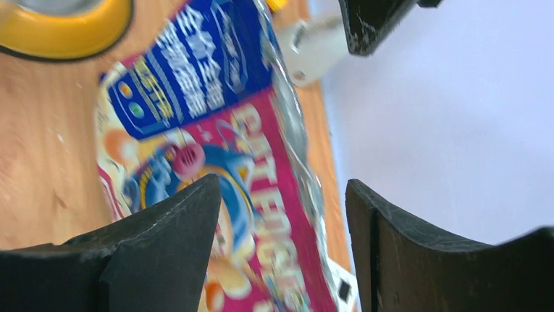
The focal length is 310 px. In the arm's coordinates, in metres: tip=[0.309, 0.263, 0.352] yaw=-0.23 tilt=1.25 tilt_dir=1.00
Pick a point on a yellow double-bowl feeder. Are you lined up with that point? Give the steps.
Yellow double-bowl feeder: at (69, 20)
Spot straight below the gripper: (130, 202)
Offset right in the picture ≈ -0.068 m
Offset up in the picture ≈ 0.207 m
Picture right, in the arm's axes = (cos(yaw), sin(yaw)) = (cos(-0.23), sin(-0.23)) = (0.974, -0.228)
Picture up, in the arm's axes = (-sin(yaw), cos(yaw)) = (0.228, 0.974)
Move = offset right × picture right + offset up × picture up = -0.068 × (0.974, -0.228) + 0.207 × (0.228, 0.974) = (-0.019, 0.217) m
New position = tip + move = (0.309, 0.263) + (-0.019, 0.217) = (0.290, 0.480) m
Length of the move = √((-0.019)² + 0.217²) = 0.218 m
Lined up (within 0.02 m)? 0.218 ≥ 0.02, so no
